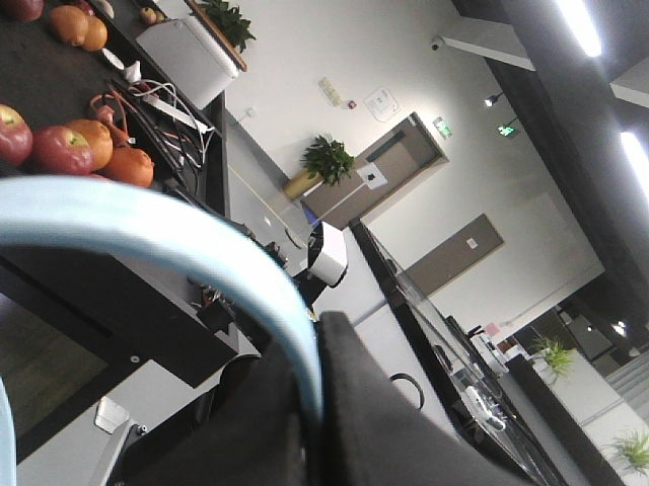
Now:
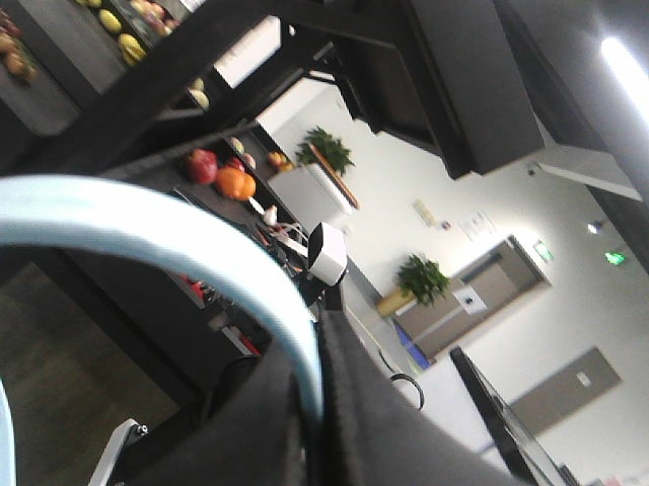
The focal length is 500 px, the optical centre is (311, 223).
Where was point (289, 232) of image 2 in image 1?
[158, 92]
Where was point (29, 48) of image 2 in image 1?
out of view
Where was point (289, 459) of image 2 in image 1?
on the gripper
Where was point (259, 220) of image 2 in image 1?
[118, 77]
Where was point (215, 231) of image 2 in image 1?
moved
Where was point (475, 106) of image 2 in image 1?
out of view
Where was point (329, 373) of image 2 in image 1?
on the gripper
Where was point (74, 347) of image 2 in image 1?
out of view
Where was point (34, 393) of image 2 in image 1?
out of view
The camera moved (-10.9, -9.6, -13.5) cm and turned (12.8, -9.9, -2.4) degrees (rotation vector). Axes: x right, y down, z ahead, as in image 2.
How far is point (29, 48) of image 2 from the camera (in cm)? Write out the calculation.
Match in image 1: out of view, so can't triangulate
Depth by eye ≈ 112.8 cm
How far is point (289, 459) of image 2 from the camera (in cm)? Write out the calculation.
Match in image 1: it moves with the camera, so can't triangulate
Depth by eye ≈ 6.3 cm
